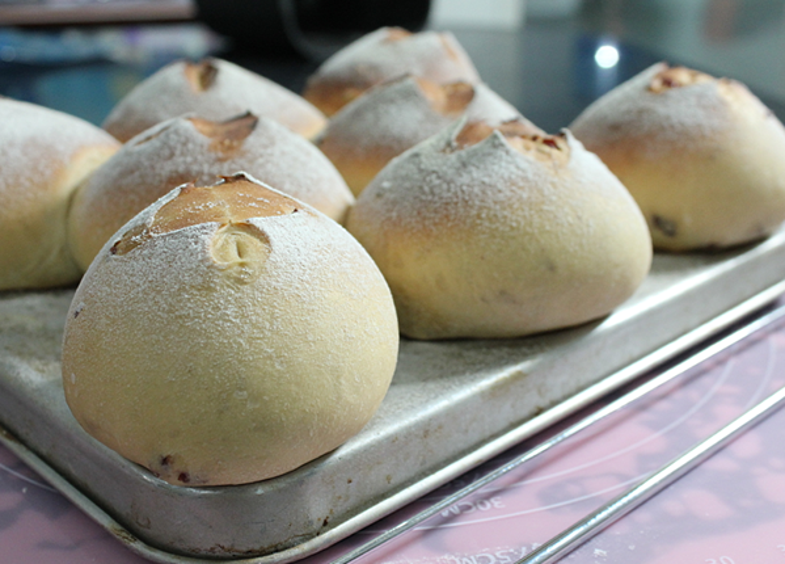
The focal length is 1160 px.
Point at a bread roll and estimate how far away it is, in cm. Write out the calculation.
Pixel: (228, 337)
Opposite edges: (63, 371), (391, 303)
Size in pixels = sqrt((391 - 63)^2 + (371 - 303)^2) = 335 px
Physical size ≈ 9.3 cm
Depth = focal length * physical size / size in pixels = 1160 * 9.3 / 335 = 32.2 cm
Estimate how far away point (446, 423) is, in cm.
36.2
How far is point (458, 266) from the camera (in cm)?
39.4
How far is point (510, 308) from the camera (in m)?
0.395
